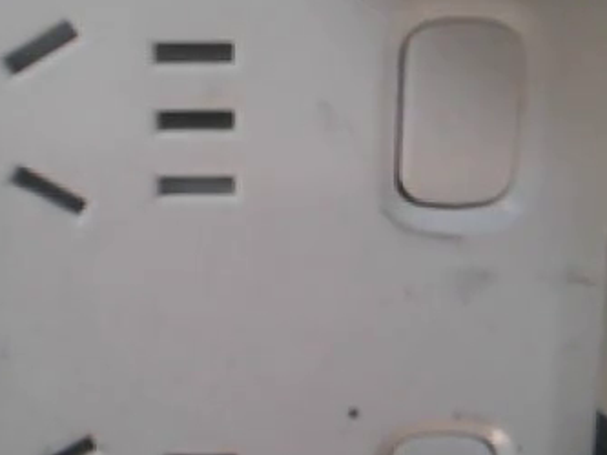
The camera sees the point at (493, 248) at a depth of 8.1 centimeters.
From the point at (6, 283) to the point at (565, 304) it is 5.1 centimeters.
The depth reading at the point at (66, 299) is 7.9 centimeters.
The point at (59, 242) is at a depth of 7.6 centimeters.
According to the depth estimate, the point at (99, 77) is 7.0 centimeters from the camera.
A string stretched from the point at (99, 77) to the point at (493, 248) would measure 3.7 centimeters.
